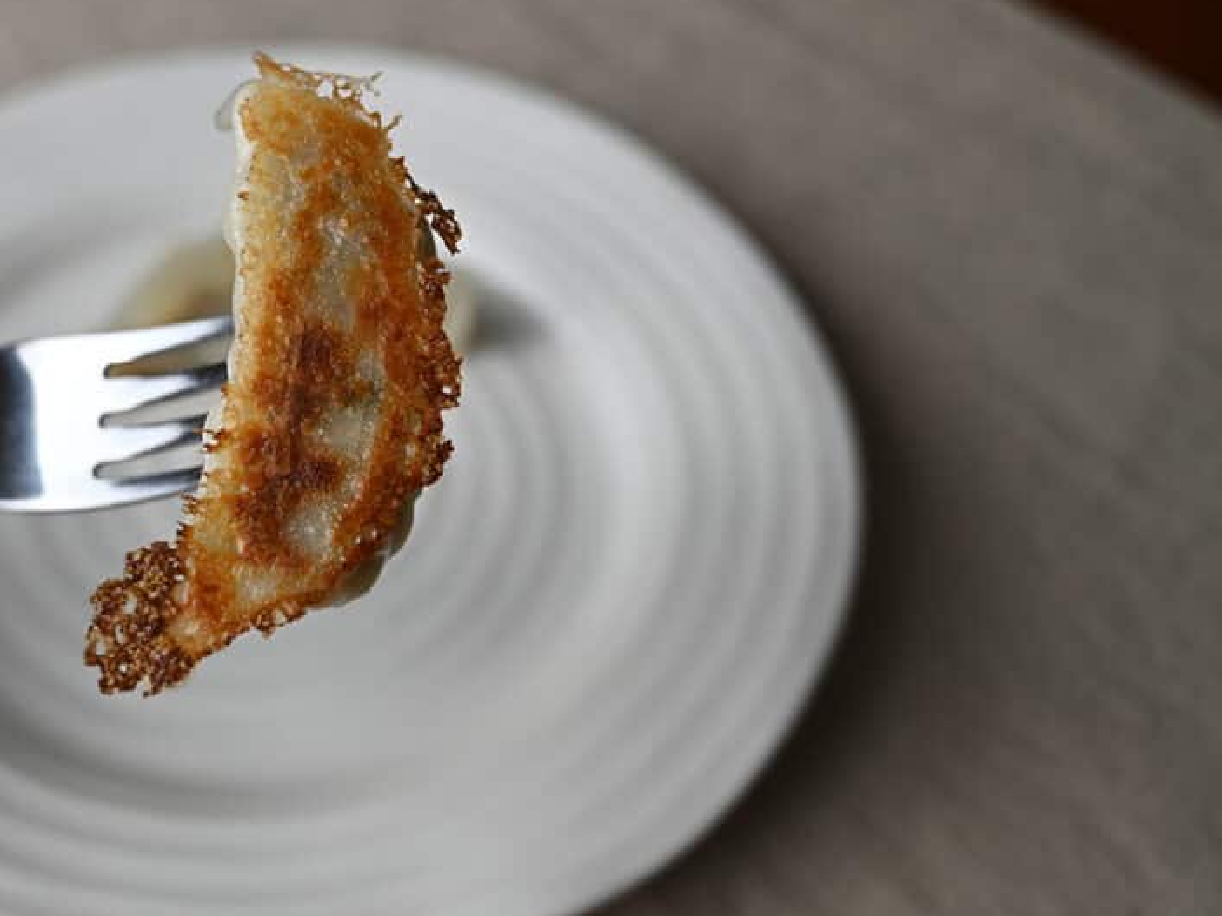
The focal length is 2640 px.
Operator: Teleop here, how wide is the fork tine located at (150, 339) so I can set the jaws (meters)?
Robot: approx. 0.004 m
